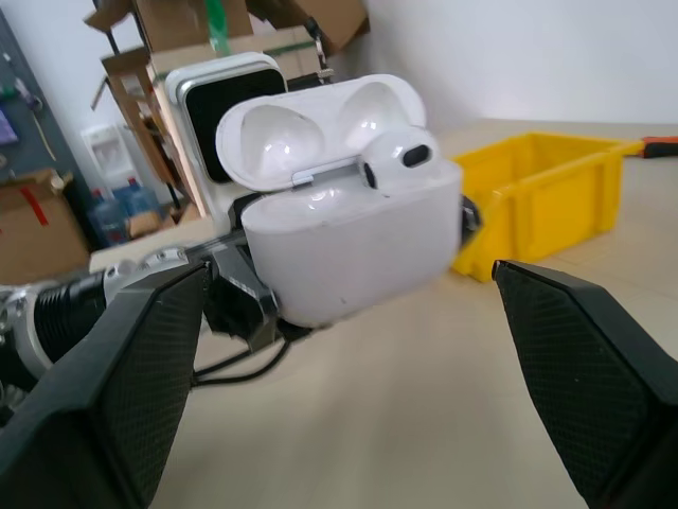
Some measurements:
straight-line distance the case at (350, 233) to the spot at pixel (331, 126): 29mm.
straight-line distance the spot at pixel (537, 229) to the spot at pixel (594, 437): 313mm.
straight-line distance the spot at pixel (521, 193) to the spot at pixel (172, 411): 312mm.
straight-line distance the spot at pixel (436, 202) to the spot at pixel (43, 295): 230mm.
depth to the case at (350, 233): 92mm.
which nearer the spot at pixel (436, 202) or the spot at pixel (594, 437): The spot at pixel (594, 437).
